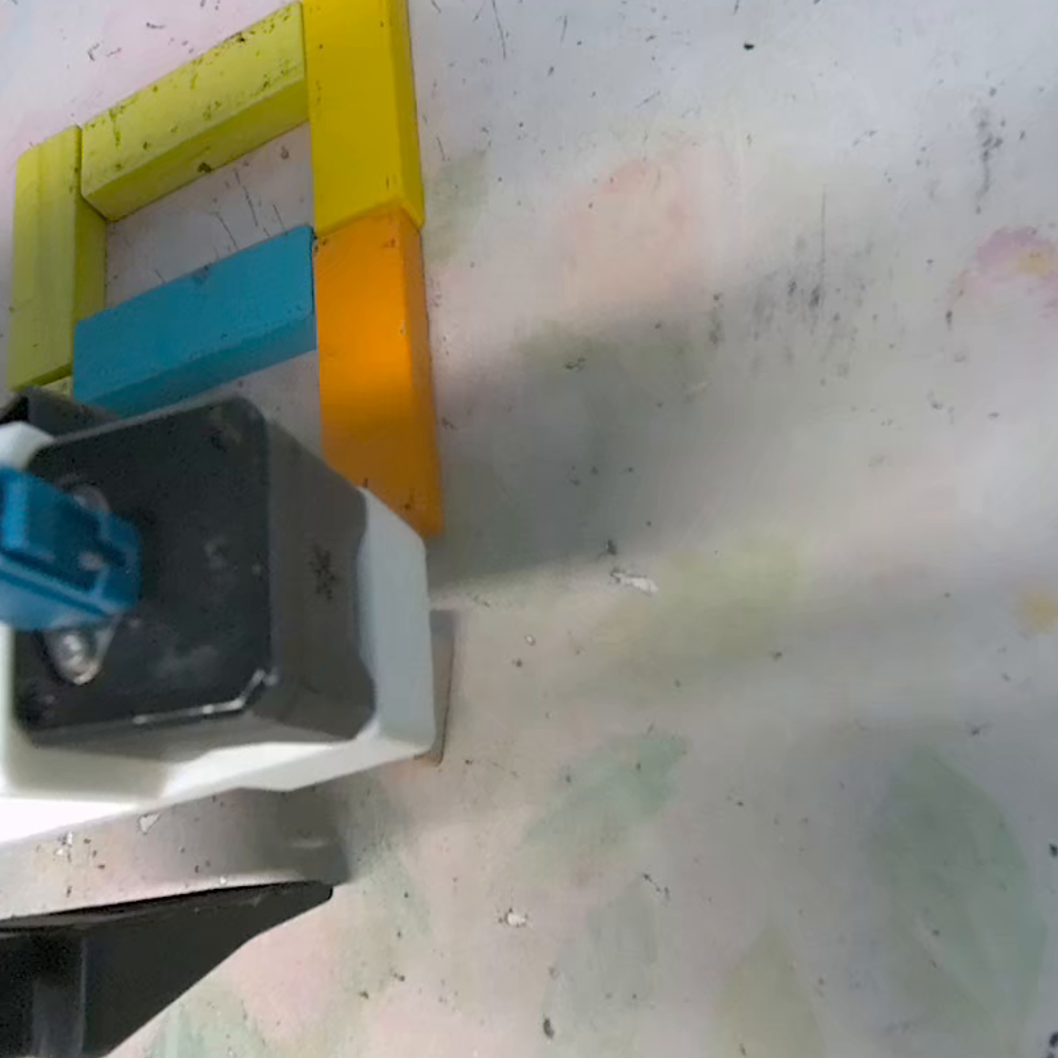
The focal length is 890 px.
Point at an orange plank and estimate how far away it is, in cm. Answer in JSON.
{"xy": [367, 260], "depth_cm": 24.5}
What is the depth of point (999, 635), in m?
0.177
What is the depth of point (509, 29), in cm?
25.9
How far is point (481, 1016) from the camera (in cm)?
20.4
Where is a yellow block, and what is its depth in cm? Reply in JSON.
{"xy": [228, 102], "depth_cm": 28.1}
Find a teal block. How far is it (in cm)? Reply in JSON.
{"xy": [210, 325], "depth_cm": 26.4}
